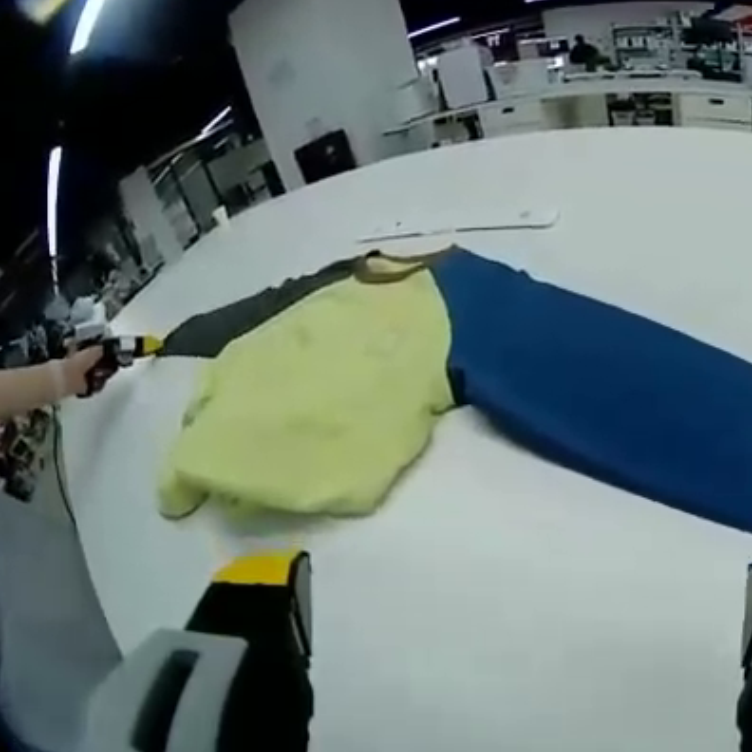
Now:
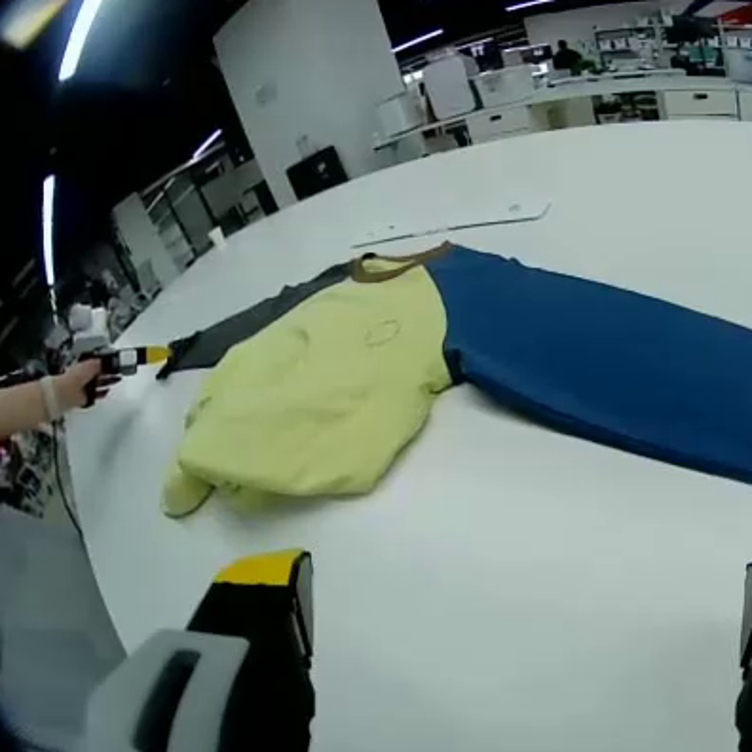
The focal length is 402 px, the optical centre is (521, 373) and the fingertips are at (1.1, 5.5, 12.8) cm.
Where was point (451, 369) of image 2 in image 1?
[453, 388]
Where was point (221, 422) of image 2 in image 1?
[220, 425]
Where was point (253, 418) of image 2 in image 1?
[252, 424]
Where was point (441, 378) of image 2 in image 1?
[443, 398]
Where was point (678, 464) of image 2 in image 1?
[677, 506]
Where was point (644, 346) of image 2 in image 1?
[650, 378]
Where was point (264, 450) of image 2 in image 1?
[262, 460]
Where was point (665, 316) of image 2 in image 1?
[672, 345]
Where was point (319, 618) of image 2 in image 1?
[316, 619]
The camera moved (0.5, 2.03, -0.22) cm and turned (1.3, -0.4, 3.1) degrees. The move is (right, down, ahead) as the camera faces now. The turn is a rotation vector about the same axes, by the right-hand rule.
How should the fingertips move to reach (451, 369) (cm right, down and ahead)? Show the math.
Match in image 1: (453, 388)
Lens distortion: small
Corrected for the turn = (453, 388) rotated by (-1.3, 0.4, -3.1) degrees = (457, 401)
Disparity in y = 401 - 369 = 32 px
Pixels from centre = 401 - 373 = 28 px
Depth = (focal length * move down - pixels from centre * move ahead) / disparity = (402 * 2.03 - 28 * (-0.22)) / 32 = (816.06 - (-6.16)) / 32 = 822.22 / 32 = 25.7 cm
Right of the camera = (x - centre x) * depth / focal length = (451 - 521) * 25.7 / 402 = -4.5 cm
Down from the camera = (y - centre y) * depth / focal length = (369 - 373) * 25.7 / 402 = -0.3 cm
From the fingertips = (right, down, depth) - fingertips = (-4.5, -0.3, 25.7) - (1.1, 5.5, 12.8) = (-5.6, -5.8, 12.9) cm
Would closing now pinch that exact spot? no
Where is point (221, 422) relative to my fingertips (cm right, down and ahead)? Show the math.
Match in image 1: (220, 425)
Lens distortion: too large to triangulate
Depth: about 21.7 cm
Right of the camera: about -20.5 cm
Down from the camera: about 3.3 cm
From the fingertips = (right, down, depth) - fingertips = (-20.5, 3.3, 21.7) - (1.1, 5.5, 12.8) = (-21.6, -2.2, 8.9) cm
Would closing now pinch that exact spot? no
